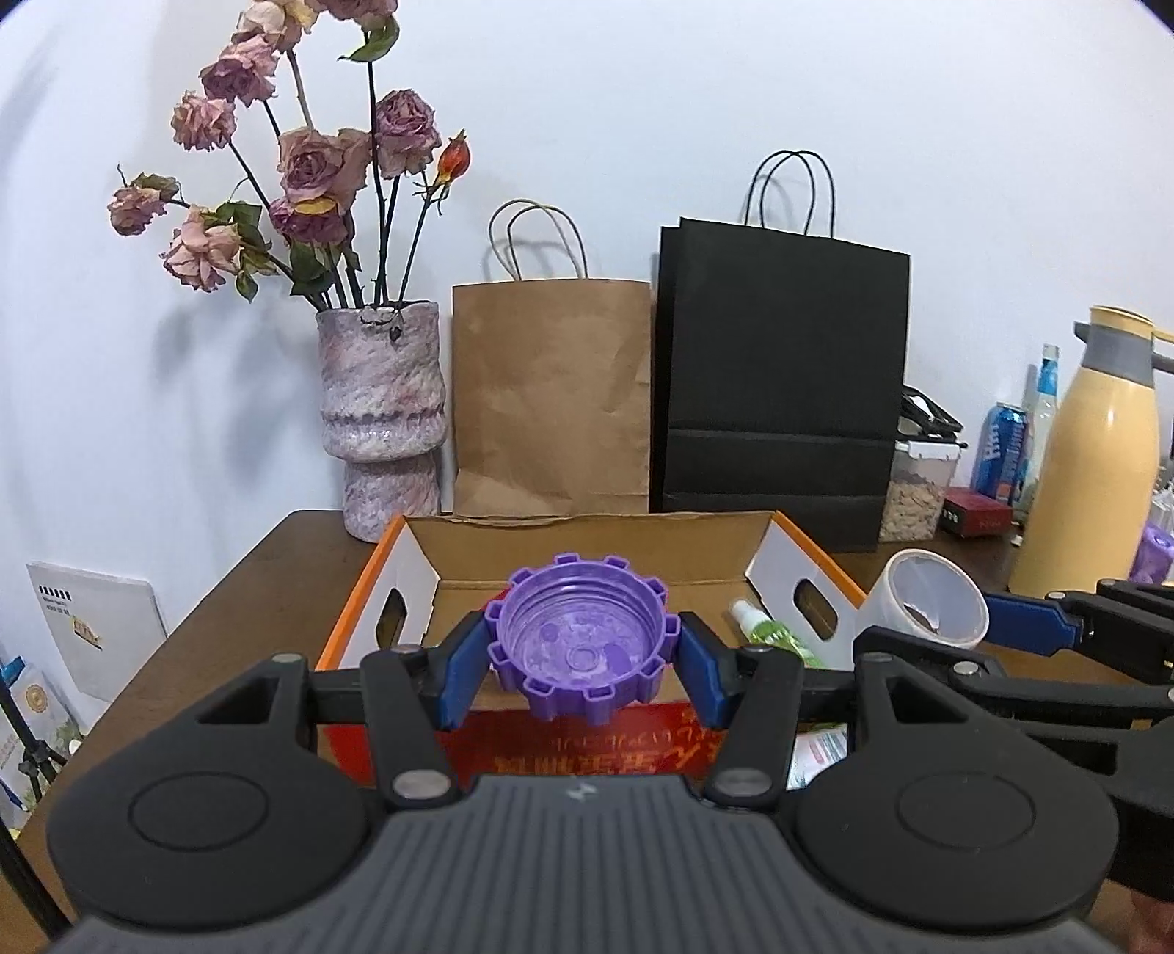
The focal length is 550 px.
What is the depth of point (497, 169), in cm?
51.8
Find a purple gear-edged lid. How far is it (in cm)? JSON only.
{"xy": [585, 634], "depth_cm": 15.1}
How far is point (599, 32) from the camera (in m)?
0.456
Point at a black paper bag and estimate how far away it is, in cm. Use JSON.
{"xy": [780, 332], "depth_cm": 48.2}
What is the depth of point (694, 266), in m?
0.464
